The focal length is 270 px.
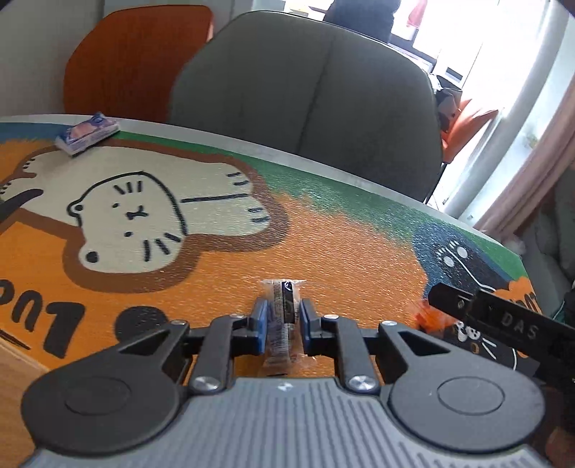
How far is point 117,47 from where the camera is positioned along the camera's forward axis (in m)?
0.466

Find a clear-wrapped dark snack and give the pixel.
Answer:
[283,306]

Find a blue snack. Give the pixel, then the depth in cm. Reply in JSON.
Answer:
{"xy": [87, 133], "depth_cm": 23.3}

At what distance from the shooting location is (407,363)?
2.55 inches

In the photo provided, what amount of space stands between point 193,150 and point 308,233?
6.18 inches

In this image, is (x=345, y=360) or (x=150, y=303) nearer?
(x=345, y=360)

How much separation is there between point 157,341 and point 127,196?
17.4 centimetres

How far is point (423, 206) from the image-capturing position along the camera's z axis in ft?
1.016

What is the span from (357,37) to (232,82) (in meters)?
0.246

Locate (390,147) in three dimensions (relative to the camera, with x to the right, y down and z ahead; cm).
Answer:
(18.1, -16.2, 41.5)

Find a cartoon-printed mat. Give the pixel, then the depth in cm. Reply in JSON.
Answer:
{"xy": [323, 251], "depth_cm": 21.9}

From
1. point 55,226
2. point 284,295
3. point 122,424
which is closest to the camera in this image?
point 122,424

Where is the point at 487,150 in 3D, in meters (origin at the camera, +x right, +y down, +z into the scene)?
(1.259, -0.566, 1.240)

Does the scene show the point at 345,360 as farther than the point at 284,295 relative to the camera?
No

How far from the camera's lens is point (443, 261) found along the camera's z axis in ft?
0.825

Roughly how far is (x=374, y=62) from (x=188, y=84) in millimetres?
321

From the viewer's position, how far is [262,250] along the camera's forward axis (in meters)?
0.206

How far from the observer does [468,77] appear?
1495 mm

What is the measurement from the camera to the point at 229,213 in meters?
0.222

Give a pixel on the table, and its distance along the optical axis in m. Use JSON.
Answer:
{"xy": [359, 181], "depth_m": 0.304}

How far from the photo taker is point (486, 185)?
1.365m
